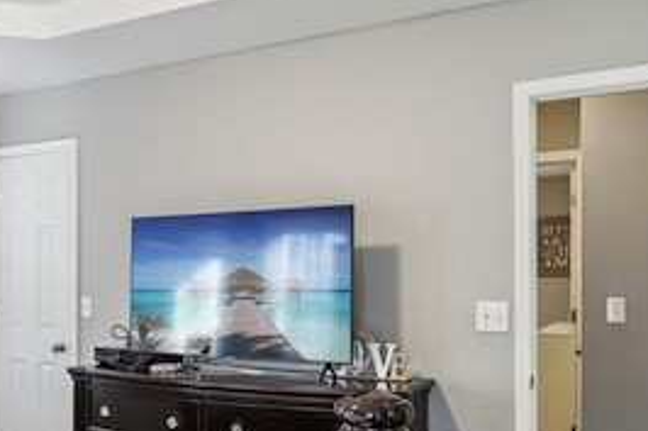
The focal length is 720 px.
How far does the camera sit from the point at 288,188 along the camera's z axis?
11.4ft

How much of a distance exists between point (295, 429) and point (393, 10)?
1792 mm

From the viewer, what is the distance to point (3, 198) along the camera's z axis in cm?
428

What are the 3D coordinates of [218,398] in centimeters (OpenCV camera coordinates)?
(-45, 76, 290)

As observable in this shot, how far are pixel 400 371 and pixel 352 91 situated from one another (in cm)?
129

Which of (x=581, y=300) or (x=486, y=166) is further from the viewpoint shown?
(x=581, y=300)

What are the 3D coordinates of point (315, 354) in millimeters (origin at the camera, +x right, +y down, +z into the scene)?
(-47, 601, 3055)

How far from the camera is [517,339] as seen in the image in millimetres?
2971

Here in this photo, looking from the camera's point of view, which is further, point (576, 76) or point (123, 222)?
point (123, 222)

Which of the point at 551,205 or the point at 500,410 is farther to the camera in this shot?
the point at 551,205

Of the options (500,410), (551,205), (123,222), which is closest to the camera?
(500,410)

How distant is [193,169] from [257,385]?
133 cm

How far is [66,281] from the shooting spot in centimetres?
402

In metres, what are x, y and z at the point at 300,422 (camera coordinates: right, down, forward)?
(-0.10, 0.81, 2.75)

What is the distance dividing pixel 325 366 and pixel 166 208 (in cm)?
133

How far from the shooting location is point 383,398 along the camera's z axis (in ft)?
4.50

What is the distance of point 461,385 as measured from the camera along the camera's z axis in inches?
120

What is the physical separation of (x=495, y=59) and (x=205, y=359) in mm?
1821

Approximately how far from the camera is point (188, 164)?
3.74 metres

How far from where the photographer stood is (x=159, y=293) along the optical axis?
3481mm

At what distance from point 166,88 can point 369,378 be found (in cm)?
190

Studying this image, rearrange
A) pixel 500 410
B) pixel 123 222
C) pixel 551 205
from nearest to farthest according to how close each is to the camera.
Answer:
pixel 500 410, pixel 123 222, pixel 551 205

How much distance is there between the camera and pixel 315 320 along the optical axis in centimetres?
307
